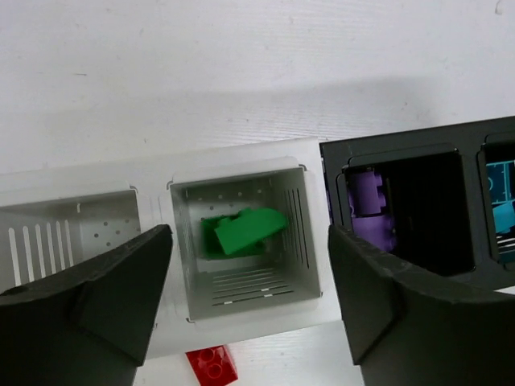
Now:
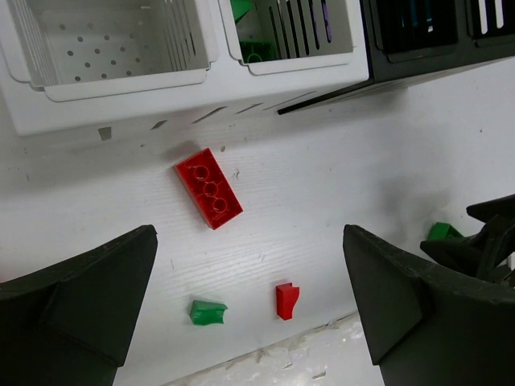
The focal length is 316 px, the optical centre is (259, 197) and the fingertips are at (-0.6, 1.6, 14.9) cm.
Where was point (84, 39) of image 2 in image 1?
[109, 223]
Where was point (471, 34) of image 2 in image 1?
[496, 257]
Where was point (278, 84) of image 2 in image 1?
[227, 335]
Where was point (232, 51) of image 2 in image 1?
[178, 310]
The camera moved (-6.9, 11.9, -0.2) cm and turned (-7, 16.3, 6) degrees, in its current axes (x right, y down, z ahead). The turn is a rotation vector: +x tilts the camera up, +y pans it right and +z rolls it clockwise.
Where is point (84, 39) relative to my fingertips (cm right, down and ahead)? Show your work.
Same point in image 1: (109, 223)
Lens distortion: small
With the camera's turn undone = (109, 223) rotated by (7, -16.3, -6) degrees = (-18, 209)
Disparity in y = 209 − 39 = 170 px
Pixels from centre = 209 − 197 = 12 px
Depth = (focal length × move down − pixels from centre × move ahead) ÷ disparity = (316 × 11.9 − 12 × (-0.2)) ÷ 170 = (3760.4 − (-2.4)) ÷ 170 = 3762.8 ÷ 170 = 22.1 cm
Right of the camera ≈ -12.4 cm
Down from the camera ≈ -11.2 cm
From the fingertips = (right, down, depth) − fingertips = (-12.4, -11.2, 22.1) − (-0.6, 1.6, 14.9) = (-11.8, -12.8, 7.2) cm
Between the fingers? no
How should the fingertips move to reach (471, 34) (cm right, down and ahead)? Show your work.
Same point in image 1: (496, 257)
Lens distortion: small
With the camera's turn undone = (496, 257) rotated by (7, -16.3, -6) degrees = (378, 195)
Disparity in y = 195 − 34 = 161 px
Pixels from centre = 195 − 197 = -2 px
Depth = (focal length × move down − pixels from centre × move ahead) ÷ disparity = (316 × 11.9 − (-2) × (-0.2)) ÷ 161 = (3760.4 − 0.4) ÷ 161 = 3760 ÷ 161 = 23.4 cm
Right of the camera ≈ 15.9 cm
Down from the camera ≈ -12.3 cm
From the fingertips = (right, down, depth) − fingertips = (15.9, -12.3, 23.4) − (-0.6, 1.6, 14.9) = (16.5, -13.9, 8.5) cm
Between the fingers? no
